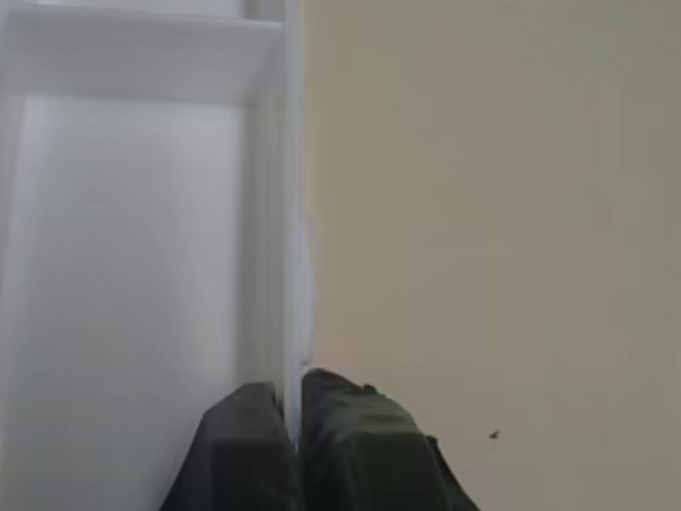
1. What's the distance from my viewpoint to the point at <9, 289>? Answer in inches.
4.2 inches.
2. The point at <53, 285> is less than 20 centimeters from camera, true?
Yep.
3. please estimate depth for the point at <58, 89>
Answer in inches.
4.9 inches.
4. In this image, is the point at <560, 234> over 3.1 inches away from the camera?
Yep.
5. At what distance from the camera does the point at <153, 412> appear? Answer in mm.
103 millimeters.
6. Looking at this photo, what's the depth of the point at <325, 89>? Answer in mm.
121 millimeters.
